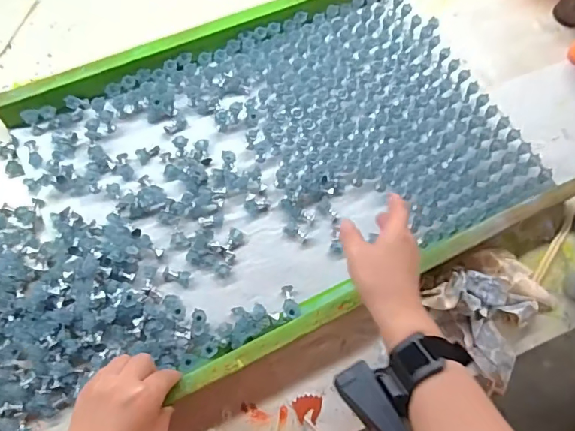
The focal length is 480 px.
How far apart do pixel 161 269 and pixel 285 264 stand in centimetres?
14.4

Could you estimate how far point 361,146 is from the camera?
2.042 feet

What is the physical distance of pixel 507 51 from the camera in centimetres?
76.2

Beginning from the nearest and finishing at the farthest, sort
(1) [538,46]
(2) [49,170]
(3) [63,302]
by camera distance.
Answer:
1. (3) [63,302]
2. (2) [49,170]
3. (1) [538,46]

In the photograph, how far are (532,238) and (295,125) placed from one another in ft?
1.081

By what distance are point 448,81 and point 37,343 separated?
61.1 cm

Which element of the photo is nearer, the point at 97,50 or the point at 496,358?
the point at 496,358

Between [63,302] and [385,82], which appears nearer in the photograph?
[63,302]

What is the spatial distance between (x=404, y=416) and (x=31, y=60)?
2.010ft

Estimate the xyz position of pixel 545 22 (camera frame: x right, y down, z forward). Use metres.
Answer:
(0.390, -0.293, 0.789)

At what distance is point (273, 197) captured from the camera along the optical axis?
0.579 meters

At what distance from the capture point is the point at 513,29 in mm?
780

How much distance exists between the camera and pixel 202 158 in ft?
1.923

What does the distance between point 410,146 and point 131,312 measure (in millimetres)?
407

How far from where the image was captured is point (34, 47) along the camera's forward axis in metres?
0.622

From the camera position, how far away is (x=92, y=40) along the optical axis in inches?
25.52

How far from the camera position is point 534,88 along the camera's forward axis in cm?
74.2

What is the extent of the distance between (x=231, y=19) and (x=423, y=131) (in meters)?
0.294

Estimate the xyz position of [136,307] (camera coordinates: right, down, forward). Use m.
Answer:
(-0.158, 0.097, 0.478)

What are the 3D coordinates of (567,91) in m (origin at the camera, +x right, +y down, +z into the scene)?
(0.404, -0.177, 0.748)

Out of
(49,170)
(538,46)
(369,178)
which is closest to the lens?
(49,170)

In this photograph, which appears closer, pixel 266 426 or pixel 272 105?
pixel 266 426

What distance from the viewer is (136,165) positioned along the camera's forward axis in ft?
1.865
